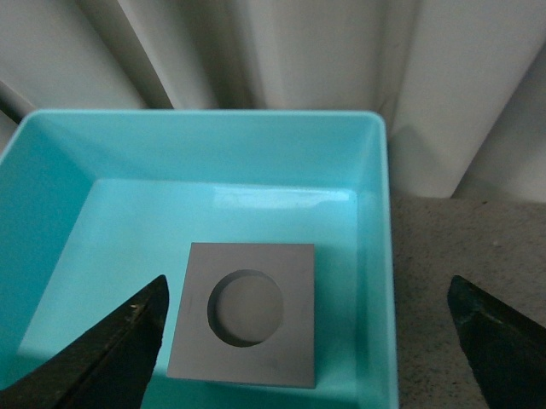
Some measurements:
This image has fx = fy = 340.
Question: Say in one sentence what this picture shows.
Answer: The picture shows a grey block with a round hollow lying in a light blue bin, with dark gripper fingers at the edges of the view.

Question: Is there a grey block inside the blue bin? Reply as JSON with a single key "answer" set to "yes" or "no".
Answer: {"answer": "yes"}

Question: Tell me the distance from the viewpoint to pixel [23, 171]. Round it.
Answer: Measured from the camera, pixel [23, 171] is 30 centimeters away.

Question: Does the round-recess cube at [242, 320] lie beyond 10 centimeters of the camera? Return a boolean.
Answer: true

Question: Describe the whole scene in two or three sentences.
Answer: A light blue, straight-sided bin sits on a speckled grey-brown surface, with a grey block with a round recess inside it. Pale folds that look like a curtain hang behind the bin. Two dark gripper fingers reach in from the lower left and right edges.

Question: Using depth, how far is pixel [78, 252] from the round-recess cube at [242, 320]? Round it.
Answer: The actual distance between pixel [78, 252] and the round-recess cube at [242, 320] is close to 22 centimeters.

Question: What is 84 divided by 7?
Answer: 12

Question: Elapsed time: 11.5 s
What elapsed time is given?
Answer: 11.5 s

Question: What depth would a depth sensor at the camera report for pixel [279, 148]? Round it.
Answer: The range from the camera to pixel [279, 148] is 31 centimeters.

